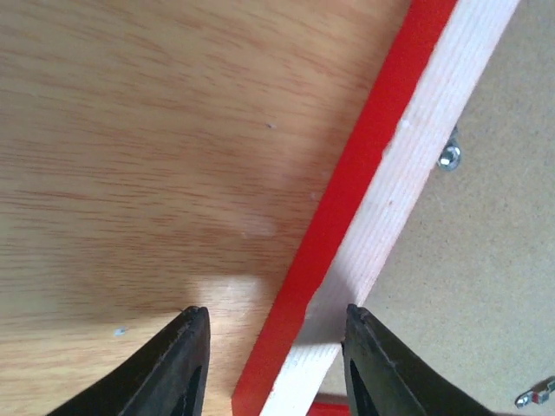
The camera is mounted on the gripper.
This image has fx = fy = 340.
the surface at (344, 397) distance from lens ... 12.7 cm.
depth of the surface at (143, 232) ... 9.3 cm.
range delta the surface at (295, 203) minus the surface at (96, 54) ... 2.6 cm.
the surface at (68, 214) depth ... 8.6 cm.
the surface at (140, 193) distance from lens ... 8.9 cm.
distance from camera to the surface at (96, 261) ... 9.1 cm.
